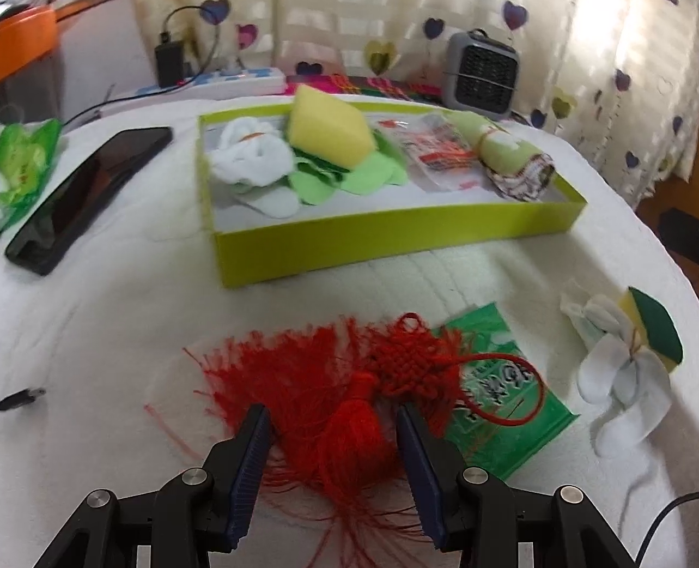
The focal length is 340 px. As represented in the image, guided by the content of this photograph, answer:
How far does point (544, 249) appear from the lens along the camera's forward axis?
223mm

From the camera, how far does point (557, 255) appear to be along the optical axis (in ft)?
0.730

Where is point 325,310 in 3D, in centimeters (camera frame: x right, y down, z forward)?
(-1.1, 1.3, 15.7)

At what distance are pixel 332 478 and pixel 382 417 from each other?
0.108ft

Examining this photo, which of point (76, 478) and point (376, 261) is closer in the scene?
point (76, 478)

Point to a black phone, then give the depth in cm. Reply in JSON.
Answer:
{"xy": [88, 194], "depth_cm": 18.2}

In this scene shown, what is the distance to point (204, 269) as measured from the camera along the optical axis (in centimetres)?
16.3

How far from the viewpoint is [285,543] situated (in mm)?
88

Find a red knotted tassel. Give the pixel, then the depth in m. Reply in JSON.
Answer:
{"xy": [360, 418], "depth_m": 0.113}

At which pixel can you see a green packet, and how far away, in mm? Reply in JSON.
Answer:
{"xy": [502, 396], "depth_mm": 129}

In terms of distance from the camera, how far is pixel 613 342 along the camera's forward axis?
13.8 centimetres

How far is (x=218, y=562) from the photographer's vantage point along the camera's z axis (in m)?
0.079

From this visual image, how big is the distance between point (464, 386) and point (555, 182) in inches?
8.86

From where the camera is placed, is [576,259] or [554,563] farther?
[576,259]

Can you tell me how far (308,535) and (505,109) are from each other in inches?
22.00

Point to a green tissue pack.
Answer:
(12, 173)

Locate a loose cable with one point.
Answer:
(6, 404)

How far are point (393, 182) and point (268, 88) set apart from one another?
0.287 m

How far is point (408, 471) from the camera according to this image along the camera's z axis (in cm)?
9.1

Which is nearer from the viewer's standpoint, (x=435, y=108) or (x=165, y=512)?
(x=165, y=512)

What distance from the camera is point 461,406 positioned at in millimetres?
127

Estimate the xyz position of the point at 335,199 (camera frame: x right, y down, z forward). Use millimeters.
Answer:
(-8, -53, 207)
